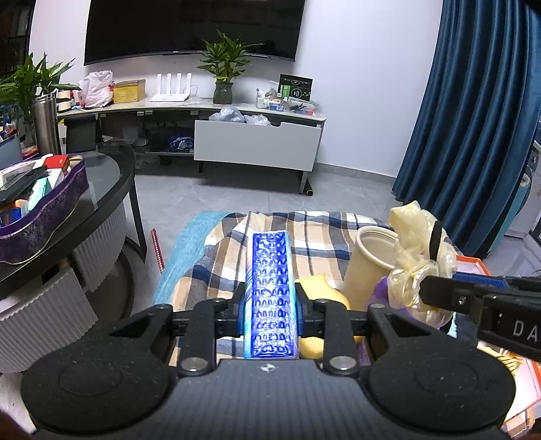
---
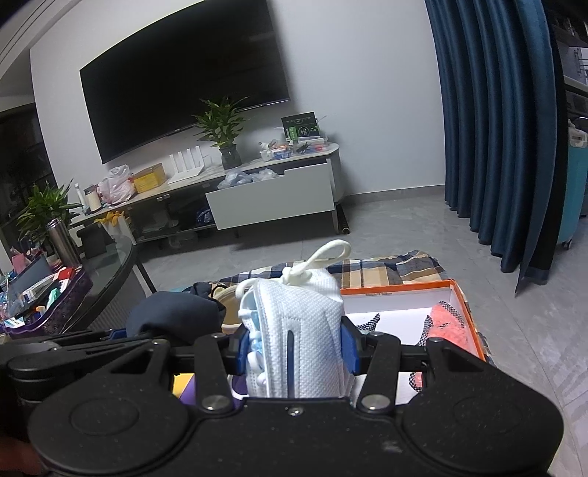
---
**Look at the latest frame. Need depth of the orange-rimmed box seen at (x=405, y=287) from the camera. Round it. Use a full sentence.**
From the lens, the orange-rimmed box seen at (x=405, y=287) is about 39 cm away.

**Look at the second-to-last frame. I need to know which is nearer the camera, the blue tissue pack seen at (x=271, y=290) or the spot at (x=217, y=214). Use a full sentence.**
The blue tissue pack seen at (x=271, y=290) and the spot at (x=217, y=214) differ in depth, and the closer of them is the blue tissue pack seen at (x=271, y=290).

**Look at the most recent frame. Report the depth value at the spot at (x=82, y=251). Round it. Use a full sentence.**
The spot at (x=82, y=251) is at a depth of 76 cm.

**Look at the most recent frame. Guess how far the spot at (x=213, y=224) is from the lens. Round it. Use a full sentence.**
Looking through the camera, the spot at (x=213, y=224) is about 147 cm away.

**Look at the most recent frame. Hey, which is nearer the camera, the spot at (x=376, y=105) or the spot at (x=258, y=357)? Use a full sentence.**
Of the spot at (x=258, y=357) and the spot at (x=376, y=105), the one nearer the lens is the spot at (x=258, y=357).

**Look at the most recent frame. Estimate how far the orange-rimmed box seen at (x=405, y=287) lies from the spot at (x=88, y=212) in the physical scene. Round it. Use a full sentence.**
Between the spot at (x=88, y=212) and the orange-rimmed box seen at (x=405, y=287), the distance is 202 cm.

